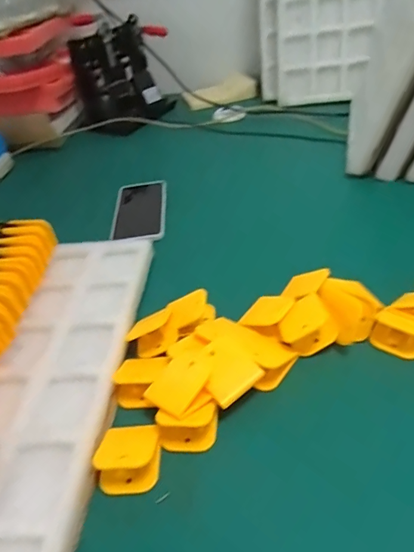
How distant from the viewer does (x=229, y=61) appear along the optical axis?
1083mm

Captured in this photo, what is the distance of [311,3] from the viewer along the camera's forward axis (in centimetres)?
87.6

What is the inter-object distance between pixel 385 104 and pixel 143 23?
644 millimetres

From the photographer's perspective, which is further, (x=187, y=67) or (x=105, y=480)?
(x=187, y=67)

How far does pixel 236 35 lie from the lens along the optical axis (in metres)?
1.05

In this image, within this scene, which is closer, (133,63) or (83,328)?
(83,328)

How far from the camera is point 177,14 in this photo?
98.6cm

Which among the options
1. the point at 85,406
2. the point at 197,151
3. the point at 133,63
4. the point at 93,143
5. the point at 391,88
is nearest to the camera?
the point at 85,406

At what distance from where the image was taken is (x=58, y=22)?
91.7cm

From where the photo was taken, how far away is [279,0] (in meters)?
0.90

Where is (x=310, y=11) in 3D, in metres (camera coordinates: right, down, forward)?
(0.217, -0.556, 0.882)

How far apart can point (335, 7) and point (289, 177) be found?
1.342 feet

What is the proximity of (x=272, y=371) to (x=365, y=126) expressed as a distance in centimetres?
43.9

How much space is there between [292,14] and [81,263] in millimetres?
722

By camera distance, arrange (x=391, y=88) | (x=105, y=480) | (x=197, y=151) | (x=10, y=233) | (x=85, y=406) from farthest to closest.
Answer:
(x=197, y=151)
(x=391, y=88)
(x=10, y=233)
(x=85, y=406)
(x=105, y=480)

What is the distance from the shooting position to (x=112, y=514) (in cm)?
38.2

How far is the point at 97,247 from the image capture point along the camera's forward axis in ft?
1.89

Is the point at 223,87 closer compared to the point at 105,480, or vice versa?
the point at 105,480

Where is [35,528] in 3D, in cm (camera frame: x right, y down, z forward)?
(-12.0, 17.6, 29.4)

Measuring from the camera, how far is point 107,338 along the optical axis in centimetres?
43.3

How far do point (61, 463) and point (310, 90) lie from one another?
88.4cm

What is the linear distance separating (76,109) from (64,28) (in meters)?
0.17

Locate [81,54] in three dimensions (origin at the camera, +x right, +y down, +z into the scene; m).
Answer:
(-0.267, -0.472, 0.896)
